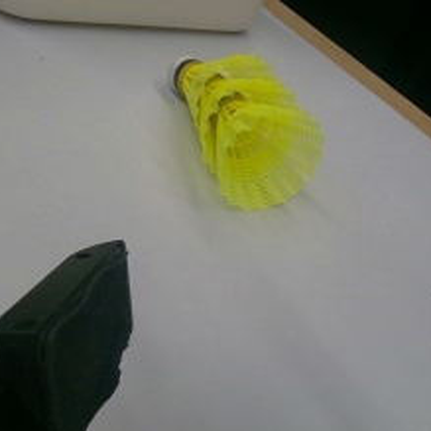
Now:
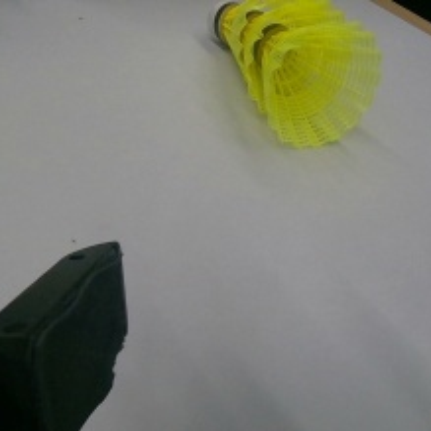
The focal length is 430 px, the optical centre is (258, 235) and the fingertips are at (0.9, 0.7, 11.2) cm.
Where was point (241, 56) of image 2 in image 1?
[197, 118]
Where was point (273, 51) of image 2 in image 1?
[228, 123]
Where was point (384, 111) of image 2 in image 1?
[326, 172]
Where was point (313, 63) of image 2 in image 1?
[264, 130]
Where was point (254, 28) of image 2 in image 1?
[213, 95]
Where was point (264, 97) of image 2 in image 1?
[217, 161]
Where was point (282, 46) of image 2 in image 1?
[236, 122]
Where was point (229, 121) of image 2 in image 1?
[182, 179]
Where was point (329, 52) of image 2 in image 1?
[278, 123]
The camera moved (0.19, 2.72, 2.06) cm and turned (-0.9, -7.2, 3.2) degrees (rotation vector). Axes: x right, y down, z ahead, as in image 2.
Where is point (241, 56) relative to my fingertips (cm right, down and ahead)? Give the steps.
In image 1: (197, 118)
Lens distortion: small
Without the rotation = (197, 118) rotated by (0.9, 7.2, -3.2) degrees = (245, 114)
Parallax in y = 114 - 56 = 58 px
Pixels from centre = 114 - 235 = -121 px
Depth = (focal length * move down - pixels from centre * move ahead) / parallax = (430 * 2.72 - (-121) * 2.06) / 58 = (1169.6 - (-249.26)) / 58 = 1418.86 / 58 = 24.5 cm
Right of the camera = (x - centre x) * depth / focal length = (241 - 258) * 24.5 / 430 = -1.0 cm
Down from the camera = (y - centre y) * depth / focal length = (56 - 235) * 24.5 / 430 = -10.2 cm
From the fingertips = (right, down, depth) - fingertips = (-1.0, -10.2, 24.5) - (0.9, 0.7, 11.2) = (-1.9, -10.9, 13.3) cm
Is that point where the fingertips would close? no
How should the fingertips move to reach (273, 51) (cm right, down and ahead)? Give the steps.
In image 1: (228, 123)
Lens distortion: small
Without the rotation = (228, 123) rotated by (0.9, 7.2, -3.2) degrees = (276, 116)
Parallax in y = 116 - 51 = 65 px
Pixels from centre = 116 - 235 = -119 px
Depth = (focal length * move down - pixels from centre * move ahead) / parallax = (430 * 2.72 - (-119) * 2.06) / 65 = (1169.6 - (-245.14)) / 65 = 1414.74 / 65 = 21.8 cm
Right of the camera = (x - centre x) * depth / focal length = (273 - 258) * 21.8 / 430 = 0.8 cm
Down from the camera = (y - centre y) * depth / focal length = (51 - 235) * 21.8 / 430 = -9.3 cm
From the fingertips = (right, down, depth) - fingertips = (0.8, -9.3, 21.8) - (0.9, 0.7, 11.2) = (-0.1, -10.0, 10.6) cm
Is that point where the fingertips would close? no
